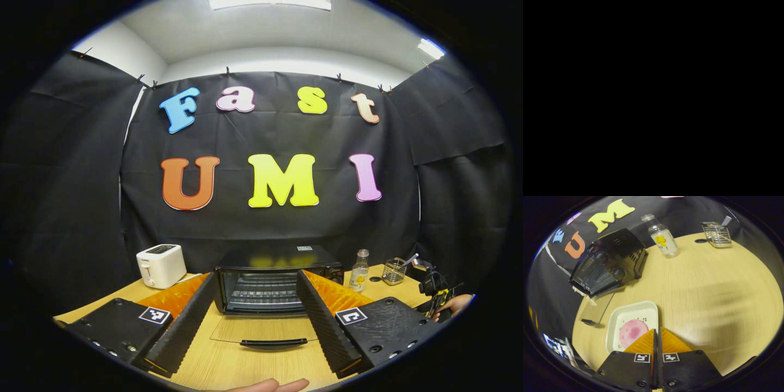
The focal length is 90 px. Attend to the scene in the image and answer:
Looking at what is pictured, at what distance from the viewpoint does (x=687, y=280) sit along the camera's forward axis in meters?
0.17

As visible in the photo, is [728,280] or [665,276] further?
[665,276]

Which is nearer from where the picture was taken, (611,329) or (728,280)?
(728,280)

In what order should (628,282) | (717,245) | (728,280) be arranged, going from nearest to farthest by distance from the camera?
(728,280) → (717,245) → (628,282)

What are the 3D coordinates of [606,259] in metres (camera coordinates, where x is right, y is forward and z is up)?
(-0.127, 0.193, 0.106)

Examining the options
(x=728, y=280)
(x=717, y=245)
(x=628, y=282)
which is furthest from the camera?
(x=628, y=282)

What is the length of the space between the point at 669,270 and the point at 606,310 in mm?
261

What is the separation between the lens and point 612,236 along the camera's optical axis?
0.19 m

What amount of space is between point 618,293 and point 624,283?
0.05 m

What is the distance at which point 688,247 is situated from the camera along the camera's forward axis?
0.25 metres

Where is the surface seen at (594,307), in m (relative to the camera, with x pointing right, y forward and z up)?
(-0.284, 0.341, -0.068)

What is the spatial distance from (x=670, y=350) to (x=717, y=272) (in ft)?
0.61

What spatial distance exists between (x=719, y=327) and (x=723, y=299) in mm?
54

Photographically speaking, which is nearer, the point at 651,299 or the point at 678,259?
the point at 651,299

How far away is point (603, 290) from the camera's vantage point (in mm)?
339

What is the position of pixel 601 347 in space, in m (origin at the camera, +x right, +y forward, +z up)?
(-0.172, 0.185, -0.192)

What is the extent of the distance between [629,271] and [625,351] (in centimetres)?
22.8

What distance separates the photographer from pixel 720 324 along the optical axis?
3.66 inches

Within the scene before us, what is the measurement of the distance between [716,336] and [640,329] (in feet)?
0.45

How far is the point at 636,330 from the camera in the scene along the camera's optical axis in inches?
6.27

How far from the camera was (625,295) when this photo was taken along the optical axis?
264 mm

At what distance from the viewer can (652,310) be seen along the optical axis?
0.574 feet

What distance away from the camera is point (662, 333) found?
11.9 centimetres
